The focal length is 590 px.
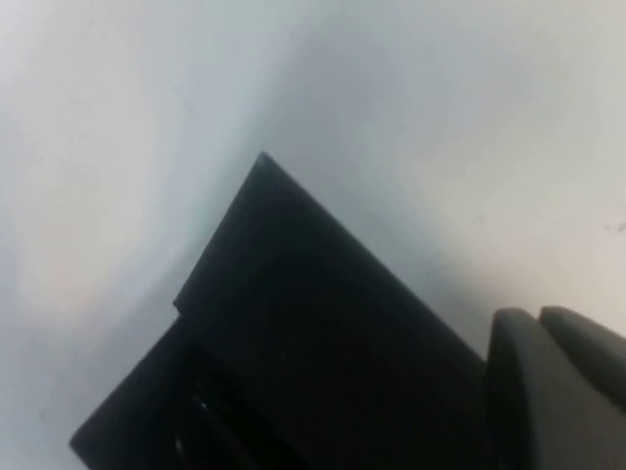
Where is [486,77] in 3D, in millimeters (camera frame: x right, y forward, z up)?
(59, 201, 57)

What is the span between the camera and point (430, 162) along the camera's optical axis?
20.8 centimetres

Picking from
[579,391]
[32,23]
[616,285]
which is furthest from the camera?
[32,23]

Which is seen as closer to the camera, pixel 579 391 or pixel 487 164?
pixel 579 391

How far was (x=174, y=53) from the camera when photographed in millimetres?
241

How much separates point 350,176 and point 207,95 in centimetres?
6.8

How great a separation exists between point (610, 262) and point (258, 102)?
0.447 feet

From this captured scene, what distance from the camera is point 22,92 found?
265mm

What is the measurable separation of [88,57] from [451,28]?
0.152 metres

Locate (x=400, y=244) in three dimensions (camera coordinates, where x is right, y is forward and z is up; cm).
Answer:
(3.2, 21.1, 0.1)

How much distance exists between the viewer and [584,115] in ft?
0.629

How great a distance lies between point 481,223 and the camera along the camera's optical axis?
0.203 m

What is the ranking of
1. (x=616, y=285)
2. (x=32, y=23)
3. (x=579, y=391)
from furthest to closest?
(x=32, y=23) → (x=616, y=285) → (x=579, y=391)

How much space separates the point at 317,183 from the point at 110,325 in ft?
0.348

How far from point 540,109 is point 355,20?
0.072m

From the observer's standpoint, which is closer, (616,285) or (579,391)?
(579,391)

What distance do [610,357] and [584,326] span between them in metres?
0.012

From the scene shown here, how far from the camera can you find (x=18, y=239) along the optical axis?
0.266m

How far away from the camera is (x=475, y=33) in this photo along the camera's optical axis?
7.95 inches

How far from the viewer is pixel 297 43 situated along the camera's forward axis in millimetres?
223

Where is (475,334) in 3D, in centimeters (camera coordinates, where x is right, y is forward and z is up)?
(5.6, 20.1, -2.9)

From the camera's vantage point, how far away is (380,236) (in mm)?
213

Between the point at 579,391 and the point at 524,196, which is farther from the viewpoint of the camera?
the point at 524,196
